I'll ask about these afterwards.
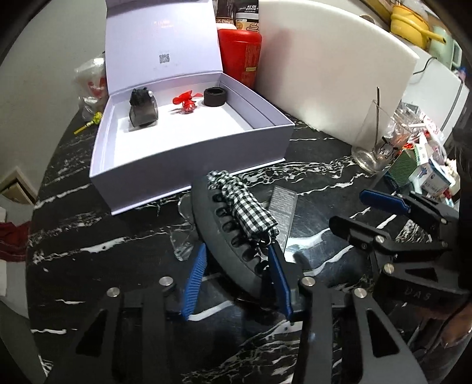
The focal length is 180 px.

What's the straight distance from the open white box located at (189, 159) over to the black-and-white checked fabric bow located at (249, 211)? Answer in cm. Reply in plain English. The direct distance between the open white box located at (189, 159) and the black-and-white checked fabric bow located at (249, 211) works out to 7.7 centimetres.
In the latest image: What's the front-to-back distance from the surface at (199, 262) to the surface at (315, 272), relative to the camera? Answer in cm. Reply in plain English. The distance from the camera to the surface at (315, 272) exceeds that to the surface at (199, 262) by 5.2 centimetres.
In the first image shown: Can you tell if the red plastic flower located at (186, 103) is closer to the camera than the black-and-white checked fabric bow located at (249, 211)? Nope.
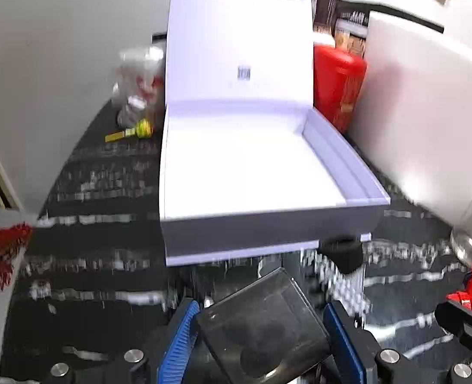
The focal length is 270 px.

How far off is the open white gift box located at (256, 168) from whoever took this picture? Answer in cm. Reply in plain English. From the viewpoint of this photo, the open white gift box located at (256, 168) is 34.7 centimetres away.
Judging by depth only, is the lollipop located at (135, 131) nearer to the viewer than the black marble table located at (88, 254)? Nope.
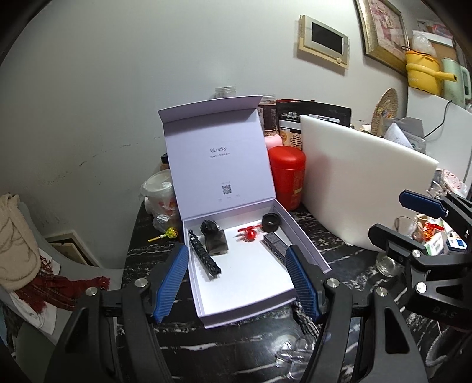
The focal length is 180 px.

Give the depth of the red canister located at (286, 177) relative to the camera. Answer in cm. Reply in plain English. From where the picture was taken, the red canister located at (286, 177) is about 40.8 centimetres away.
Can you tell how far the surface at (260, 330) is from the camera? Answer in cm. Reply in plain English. The distance from the camera to the surface at (260, 330) is 23.4 centimetres.
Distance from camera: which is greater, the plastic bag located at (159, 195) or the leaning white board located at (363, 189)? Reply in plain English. When the plastic bag located at (159, 195) and the leaning white board located at (363, 189) are compared by camera distance, the farther is the plastic bag.
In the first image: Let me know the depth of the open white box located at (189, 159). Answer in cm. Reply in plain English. The depth of the open white box located at (189, 159) is 16.4 centimetres.
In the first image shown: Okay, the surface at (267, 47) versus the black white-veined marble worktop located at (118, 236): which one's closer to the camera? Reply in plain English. Between the surface at (267, 47) and the black white-veined marble worktop located at (118, 236), the one that comes first in depth is the black white-veined marble worktop located at (118, 236).
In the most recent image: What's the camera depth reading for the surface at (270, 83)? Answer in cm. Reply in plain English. The surface at (270, 83) has a depth from the camera of 48.1 centimetres.
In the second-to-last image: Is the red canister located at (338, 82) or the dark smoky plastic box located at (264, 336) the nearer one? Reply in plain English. Between the red canister located at (338, 82) and the dark smoky plastic box located at (264, 336), the one more in the foreground is the dark smoky plastic box.
